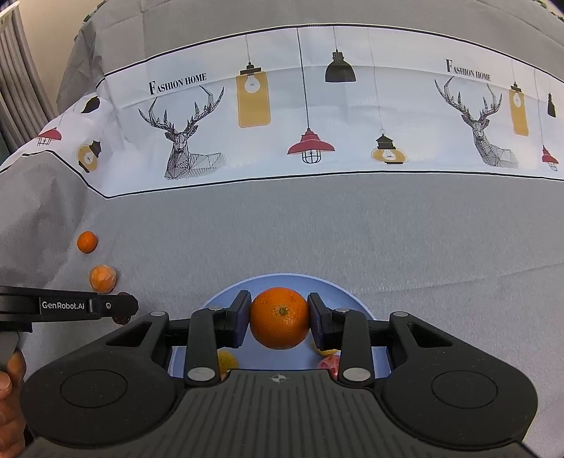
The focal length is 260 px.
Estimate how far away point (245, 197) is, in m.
0.396
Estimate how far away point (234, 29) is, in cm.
38.8
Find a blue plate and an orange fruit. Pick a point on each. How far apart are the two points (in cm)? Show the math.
Blue plate: pixel (251, 355), depth: about 23.8 cm
Orange fruit: pixel (279, 315), depth: about 11.8 cm
Gap in the image plane: about 8.4 cm
Depth gap = 23.8 - 11.8 = 12.0 cm
Straight-line distance = sqrt(gap in the image plane^2 + depth gap^2) = sqrt(8.4^2 + 12.0^2) = 14.6 cm
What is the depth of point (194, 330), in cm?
8.0
